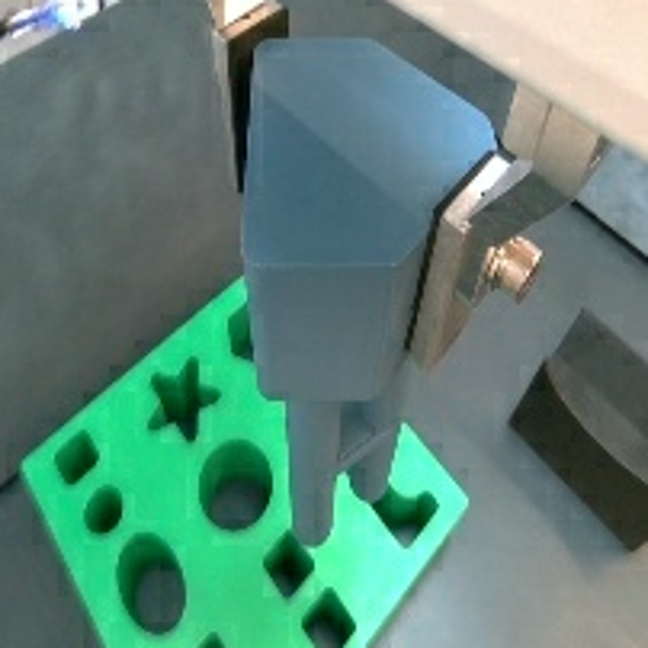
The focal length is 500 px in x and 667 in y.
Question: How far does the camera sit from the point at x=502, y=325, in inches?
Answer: 19.4 inches

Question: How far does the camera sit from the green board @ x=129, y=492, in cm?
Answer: 34.2 centimeters

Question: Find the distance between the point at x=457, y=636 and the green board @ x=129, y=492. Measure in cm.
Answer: 24.8 centimeters

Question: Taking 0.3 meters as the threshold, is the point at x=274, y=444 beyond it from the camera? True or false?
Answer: True

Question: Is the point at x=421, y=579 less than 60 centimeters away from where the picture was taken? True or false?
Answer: True

